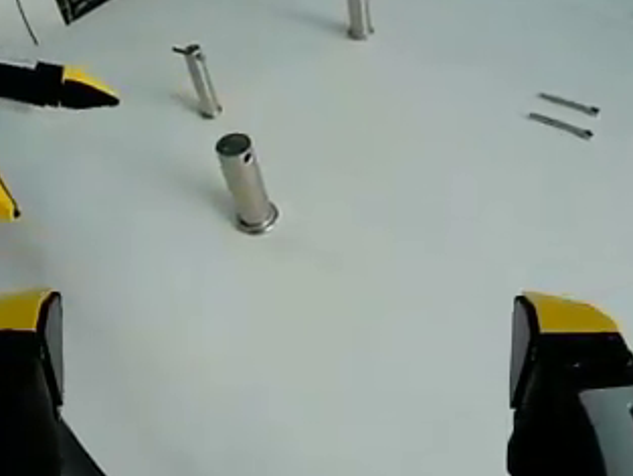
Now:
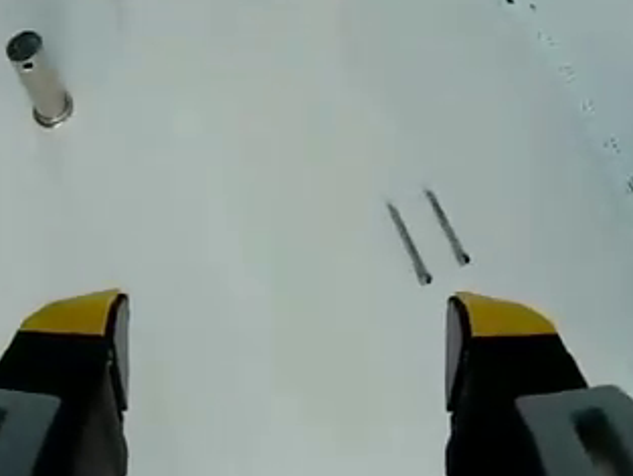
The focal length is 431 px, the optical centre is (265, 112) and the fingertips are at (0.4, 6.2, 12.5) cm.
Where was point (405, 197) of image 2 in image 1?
[533, 105]
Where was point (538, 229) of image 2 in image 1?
[615, 70]
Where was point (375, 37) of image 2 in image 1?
[423, 44]
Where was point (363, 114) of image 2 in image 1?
[463, 84]
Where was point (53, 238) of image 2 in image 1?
[350, 294]
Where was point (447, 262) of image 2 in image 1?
[587, 119]
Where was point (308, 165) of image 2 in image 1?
[465, 128]
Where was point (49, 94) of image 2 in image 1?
[257, 196]
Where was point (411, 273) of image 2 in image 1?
[576, 138]
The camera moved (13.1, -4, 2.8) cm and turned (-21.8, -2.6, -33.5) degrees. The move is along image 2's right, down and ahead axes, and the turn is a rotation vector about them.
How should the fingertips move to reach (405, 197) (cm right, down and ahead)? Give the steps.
In image 1: (533, 105)
Lens distortion: too large to triangulate
Estimated depth ~ 25.0 cm
Right of the camera ~ 8.6 cm
Down from the camera ~ 5.2 cm
Offset = (right, down, depth) - fingertips = (8.6, 5.2, 25.0) - (0.4, 6.2, 12.5) = (8.2, -1.0, 12.5) cm
Between the fingers? no
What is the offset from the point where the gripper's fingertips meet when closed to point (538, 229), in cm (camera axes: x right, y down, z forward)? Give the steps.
In image 1: (615, 70)
Lens distortion: too large to triangulate
Estimated depth ~ 25.2 cm
Right of the camera ~ 19.4 cm
Down from the camera ~ 8.3 cm
Offset = (right, down, depth) - fingertips = (19.4, 8.3, 25.2) - (0.4, 6.2, 12.5) = (19.0, 2.1, 12.7) cm
Between the fingers? no
